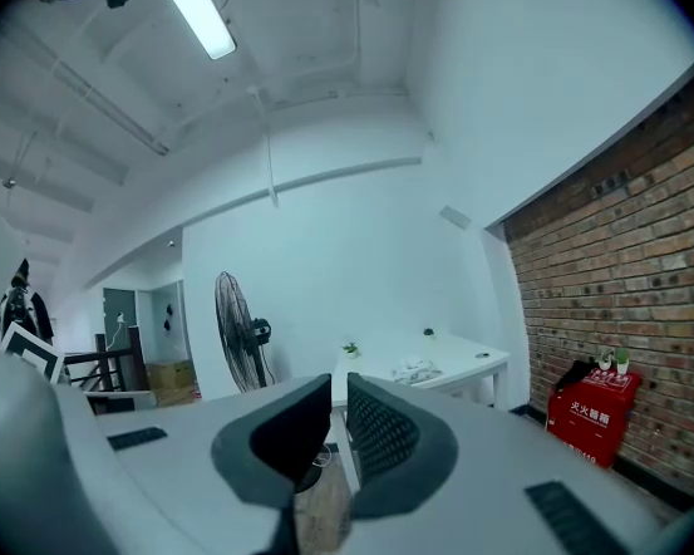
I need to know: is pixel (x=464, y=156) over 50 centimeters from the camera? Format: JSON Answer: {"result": true}
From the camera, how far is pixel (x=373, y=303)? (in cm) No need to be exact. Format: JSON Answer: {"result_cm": 123}
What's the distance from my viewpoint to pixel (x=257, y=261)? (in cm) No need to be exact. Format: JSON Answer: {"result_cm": 131}
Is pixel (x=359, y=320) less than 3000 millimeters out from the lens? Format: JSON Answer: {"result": true}
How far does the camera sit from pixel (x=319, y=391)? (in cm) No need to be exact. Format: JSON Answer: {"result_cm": 9}
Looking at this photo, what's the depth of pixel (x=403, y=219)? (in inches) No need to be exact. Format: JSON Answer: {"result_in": 51}
